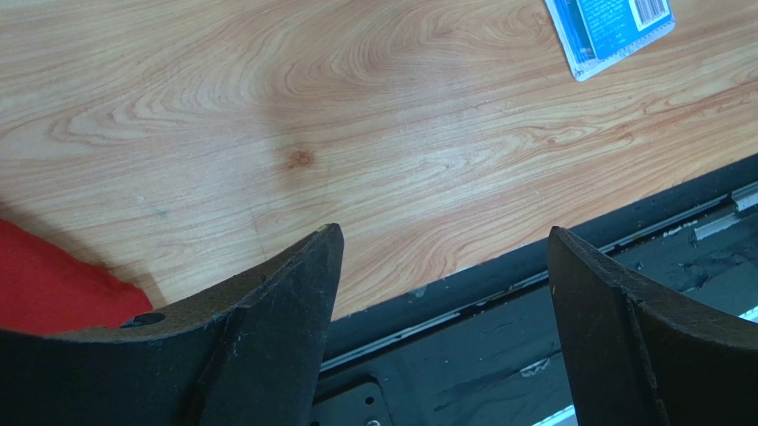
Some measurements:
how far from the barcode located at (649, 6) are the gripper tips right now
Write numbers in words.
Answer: Twenty-nine centimetres.
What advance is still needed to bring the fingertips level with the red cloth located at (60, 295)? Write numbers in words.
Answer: Two centimetres.
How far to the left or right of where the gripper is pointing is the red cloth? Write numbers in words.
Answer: Twenty-one centimetres left.
